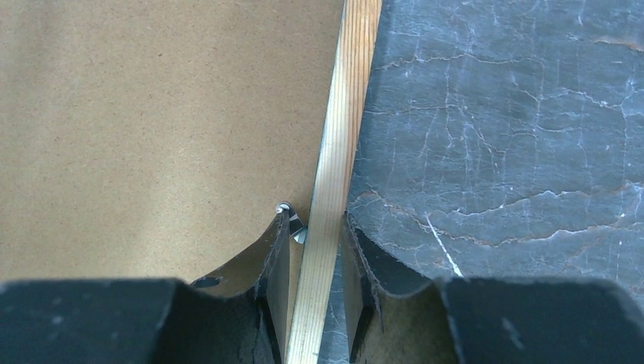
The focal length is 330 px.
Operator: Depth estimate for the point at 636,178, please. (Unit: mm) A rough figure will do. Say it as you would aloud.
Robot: One hundred sixty-five millimetres
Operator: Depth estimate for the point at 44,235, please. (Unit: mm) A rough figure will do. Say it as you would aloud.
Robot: One hundred fifty-four millimetres
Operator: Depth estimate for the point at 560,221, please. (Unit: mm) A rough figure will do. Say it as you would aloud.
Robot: One hundred sixty-seven millimetres
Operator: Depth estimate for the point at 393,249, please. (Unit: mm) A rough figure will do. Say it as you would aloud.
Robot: One hundred sixty-seven millimetres
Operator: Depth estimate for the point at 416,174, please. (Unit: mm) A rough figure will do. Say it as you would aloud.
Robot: One hundred sixty-two millimetres
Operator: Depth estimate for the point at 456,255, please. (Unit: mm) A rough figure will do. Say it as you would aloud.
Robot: One hundred sixty-nine millimetres
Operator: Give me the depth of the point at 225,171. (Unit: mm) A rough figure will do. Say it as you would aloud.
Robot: One hundred fifty-one millimetres
